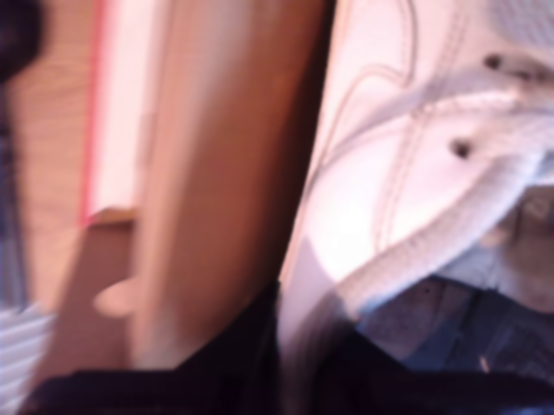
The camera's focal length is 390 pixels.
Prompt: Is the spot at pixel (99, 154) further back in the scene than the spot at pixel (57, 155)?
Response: no

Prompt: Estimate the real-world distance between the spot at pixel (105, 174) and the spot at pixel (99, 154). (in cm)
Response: Measured in 3D, the distance from the spot at pixel (105, 174) to the spot at pixel (99, 154) is 1.6 cm.

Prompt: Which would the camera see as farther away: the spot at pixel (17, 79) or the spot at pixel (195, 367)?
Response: Between the spot at pixel (17, 79) and the spot at pixel (195, 367), the one lying at greater depth is the spot at pixel (17, 79).

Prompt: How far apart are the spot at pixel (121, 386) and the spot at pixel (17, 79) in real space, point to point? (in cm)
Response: The estimated distance from the spot at pixel (17, 79) to the spot at pixel (121, 386) is 55.5 cm.

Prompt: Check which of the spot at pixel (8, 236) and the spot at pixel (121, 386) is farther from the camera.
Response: Seen from the camera, of the spot at pixel (8, 236) and the spot at pixel (121, 386) the further one is the spot at pixel (8, 236).

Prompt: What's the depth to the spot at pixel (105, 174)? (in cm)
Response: The camera sees the spot at pixel (105, 174) at a depth of 30.2 cm.

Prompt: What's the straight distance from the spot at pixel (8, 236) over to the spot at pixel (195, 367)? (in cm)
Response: The straight-line distance between the spot at pixel (8, 236) and the spot at pixel (195, 367) is 50.5 cm.

